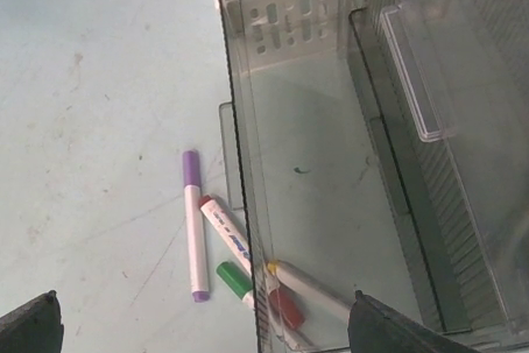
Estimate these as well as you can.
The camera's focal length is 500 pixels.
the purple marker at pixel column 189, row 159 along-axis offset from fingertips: 23.2 cm.
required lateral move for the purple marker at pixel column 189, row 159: Left.
